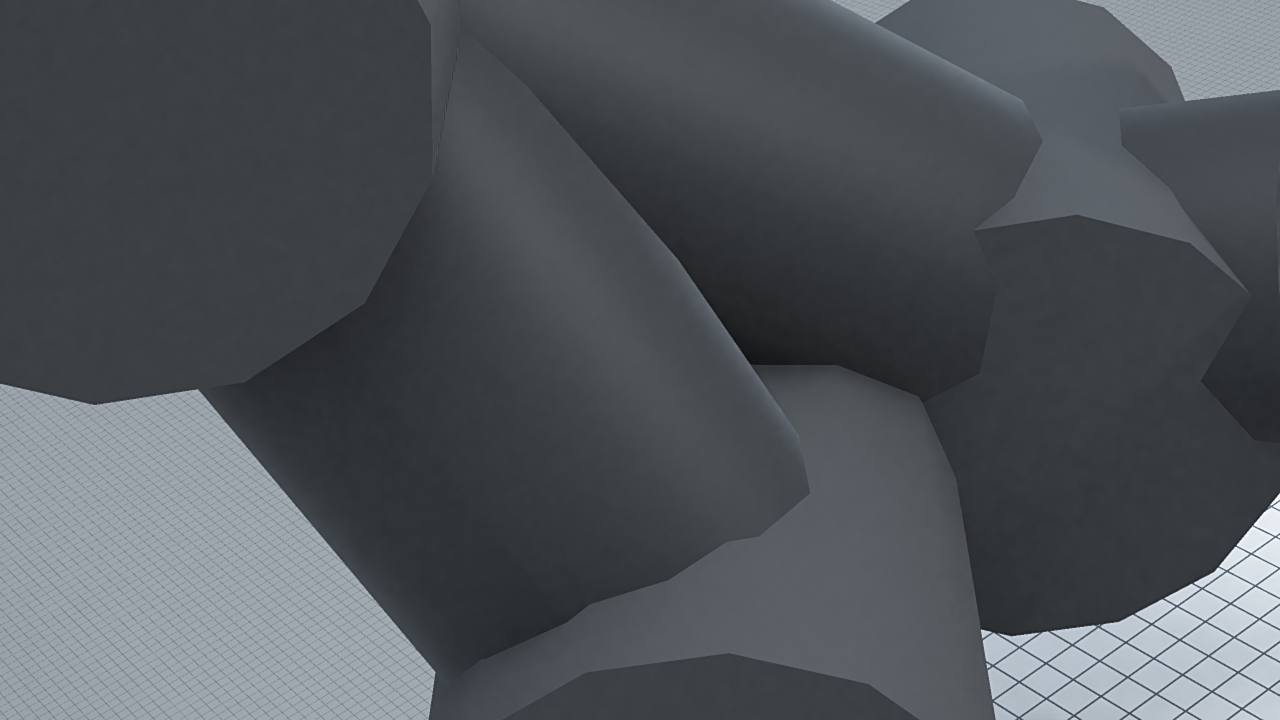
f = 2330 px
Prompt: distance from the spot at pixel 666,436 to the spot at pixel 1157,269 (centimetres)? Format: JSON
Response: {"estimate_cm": 12.4}

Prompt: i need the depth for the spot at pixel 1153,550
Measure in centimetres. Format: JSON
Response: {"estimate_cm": 49.3}

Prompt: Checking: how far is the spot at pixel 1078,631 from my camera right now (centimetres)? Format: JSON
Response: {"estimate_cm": 61.2}

